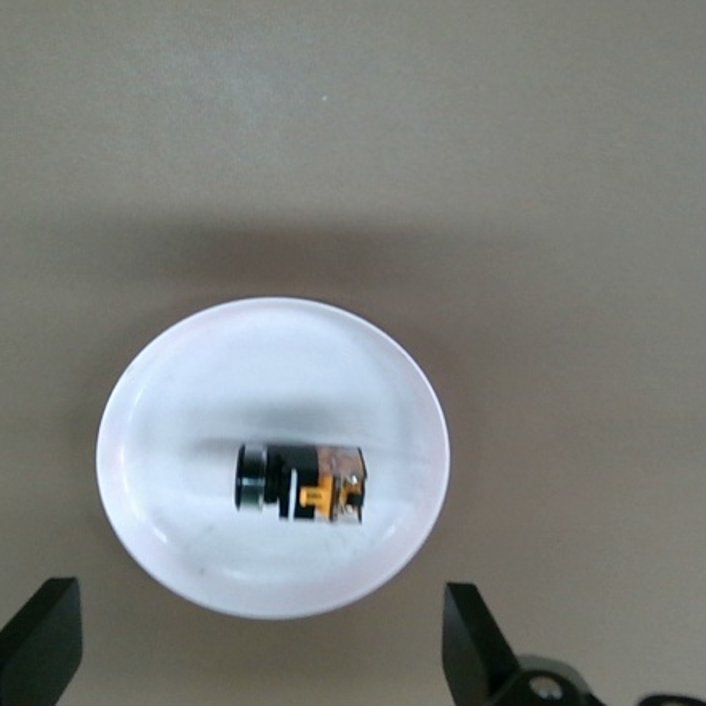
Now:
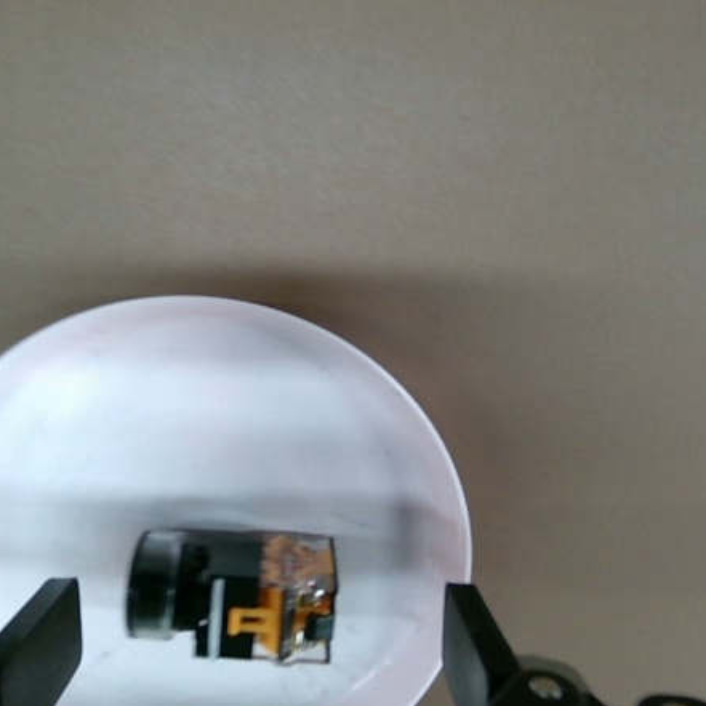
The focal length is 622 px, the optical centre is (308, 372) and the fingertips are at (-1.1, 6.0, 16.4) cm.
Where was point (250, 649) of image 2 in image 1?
[312, 513]
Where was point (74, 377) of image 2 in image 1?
[194, 346]
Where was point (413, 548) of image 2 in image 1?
[411, 455]
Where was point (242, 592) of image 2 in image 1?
[308, 477]
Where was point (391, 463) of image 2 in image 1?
[397, 399]
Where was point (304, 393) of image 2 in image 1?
[341, 354]
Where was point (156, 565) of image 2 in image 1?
[253, 464]
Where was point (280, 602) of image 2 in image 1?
[331, 484]
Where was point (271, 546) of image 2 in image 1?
[322, 453]
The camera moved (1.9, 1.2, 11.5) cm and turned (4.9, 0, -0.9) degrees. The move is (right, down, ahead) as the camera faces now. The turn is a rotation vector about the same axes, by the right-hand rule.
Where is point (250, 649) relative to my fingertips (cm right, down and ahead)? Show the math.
In image 1: (312, 513)
Lens distortion: small
Without the rotation = (312, 513) rotated by (-4.9, 0, 0.9) degrees = (309, 570)
Parallax in y = 570 − 649 = -79 px
Pixels from centre = 570 − 372 = 198 px
Depth = (focal length × move down − pixels from centre × move ahead) / parallax = (622 × 1.2 − 198 × 11.5) / (-79) = (746.4 − 2277) / (-79) = -1530.6 / (-79) = 19.4 cm
Right of the camera = (x − centre x) × depth / focal length = (250 − 308) × 19.4 / 622 = -1.8 cm
Down from the camera = (y − centre y) × depth / focal length = (649 − 372) × 19.4 / 622 = 8.6 cm
Offset = (right, down, depth) − fingertips = (-1.8, 8.6, 19.4) − (-1.1, 6.0, 16.4) = (-0.7, 2.6, 3.0) cm
Between the fingers? no
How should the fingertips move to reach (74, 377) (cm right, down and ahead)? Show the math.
In image 1: (194, 346)
Lens distortion: small
Without the rotation = (194, 346) rotated by (-4.9, 0, 0.9) degrees = (194, 397)
Parallax in x = 194 − 74 = 120 px
Pixels from centre = 194 − 308 = -114 px
Depth = (focal length × move right − pixels from centre × move ahead) / parallax = (622 × 1.9 − (-114) × 11.5) / 120 = (1181.8 − (-1311)) / 120 = 2492.8 / 120 = 20.8 cm
Right of the camera = (x − centre x) × depth / focal length = (74 − 308) × 20.8 / 622 = -7.8 cm
Down from the camera = (y − centre y) × depth / focal length = (377 − 372) × 20.8 / 622 = 0.2 cm
Offset = (right, down, depth) − fingertips = (-7.8, 0.2, 20.8) − (-1.1, 6.0, 16.4) = (-6.7, -5.8, 4.4) cm
Between the fingers? no
